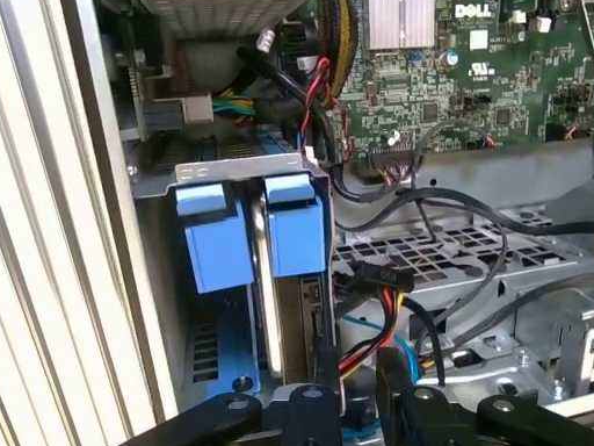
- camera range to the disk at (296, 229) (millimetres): 174
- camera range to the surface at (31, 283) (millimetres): 328
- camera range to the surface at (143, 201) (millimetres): 160
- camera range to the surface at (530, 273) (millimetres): 271
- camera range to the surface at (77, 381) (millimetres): 355
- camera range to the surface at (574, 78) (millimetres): 326
